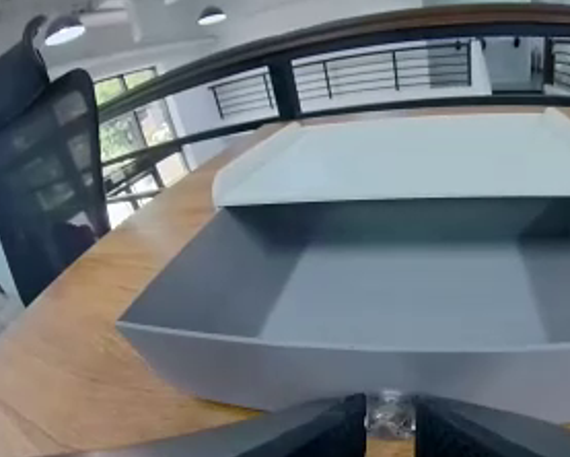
Query: what is distance between point (315,379) and point (536,295)
[1] 8 inches [2] 5 inches
Result: [2] 5 inches
Query: In this image, which is closer: point (492,215) or point (342,95)?
[1] point (342,95) [2] point (492,215)
Result: [2] point (492,215)
Query: Is it point (492,147) or point (536,295) that's closer to the camera?
[1] point (492,147) [2] point (536,295)
Result: [2] point (536,295)
Query: Can you tell how far point (408,75) is from the camera?
[1] 199 inches [2] 380 inches [3] 726 inches
Result: [1] 199 inches
Query: How far does the camera sit from point (367,188)?
[1] 4 inches [2] 12 inches [3] 7 inches [4] 21 inches
Result: [3] 7 inches
Query: What distance is point (315,379) from the camera at?
[1] 5 inches [2] 3 inches [3] 7 inches [4] 11 inches
Result: [1] 5 inches
